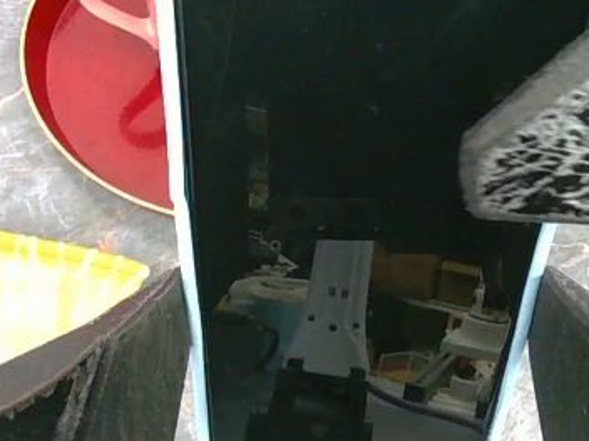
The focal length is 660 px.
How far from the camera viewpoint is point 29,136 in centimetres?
46.7

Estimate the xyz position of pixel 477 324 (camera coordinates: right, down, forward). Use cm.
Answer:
(3.9, 2.3, 13.8)

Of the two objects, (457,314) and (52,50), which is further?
(52,50)

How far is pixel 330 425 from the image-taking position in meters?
0.160

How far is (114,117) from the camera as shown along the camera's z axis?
474 millimetres

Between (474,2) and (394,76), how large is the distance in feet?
0.059

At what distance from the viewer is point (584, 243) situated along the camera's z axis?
45.1 cm

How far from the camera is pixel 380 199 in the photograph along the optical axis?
0.411 ft

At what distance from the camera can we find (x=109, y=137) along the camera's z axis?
46.6 cm

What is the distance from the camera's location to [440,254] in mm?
130

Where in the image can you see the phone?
[362, 169]

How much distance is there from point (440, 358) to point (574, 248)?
0.347 m

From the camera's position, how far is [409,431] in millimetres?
158

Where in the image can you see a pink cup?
(109, 9)

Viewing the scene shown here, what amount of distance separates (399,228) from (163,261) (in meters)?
0.321

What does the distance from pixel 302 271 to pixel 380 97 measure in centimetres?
4.1

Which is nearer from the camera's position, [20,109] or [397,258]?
[397,258]

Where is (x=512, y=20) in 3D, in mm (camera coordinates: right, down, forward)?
(36, -33, 103)

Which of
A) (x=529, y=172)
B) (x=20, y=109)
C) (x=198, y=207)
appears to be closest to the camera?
(x=529, y=172)
